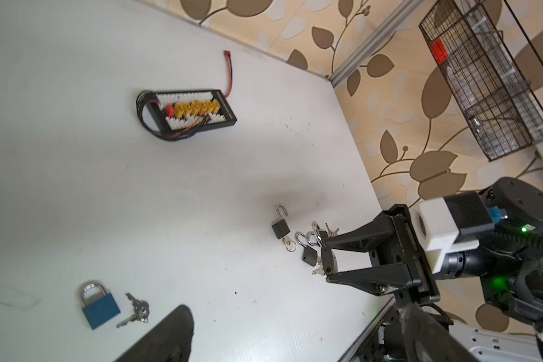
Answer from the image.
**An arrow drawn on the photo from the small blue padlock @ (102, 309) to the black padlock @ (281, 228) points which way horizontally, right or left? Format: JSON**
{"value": "right"}

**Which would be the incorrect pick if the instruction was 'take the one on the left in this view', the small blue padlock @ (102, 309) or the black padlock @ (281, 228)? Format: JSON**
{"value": "the black padlock"}

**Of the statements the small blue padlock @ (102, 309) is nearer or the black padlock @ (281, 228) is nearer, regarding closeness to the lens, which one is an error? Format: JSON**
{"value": "the black padlock is nearer"}

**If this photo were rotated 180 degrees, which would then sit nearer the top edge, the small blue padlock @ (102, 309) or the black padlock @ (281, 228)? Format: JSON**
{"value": "the small blue padlock"}

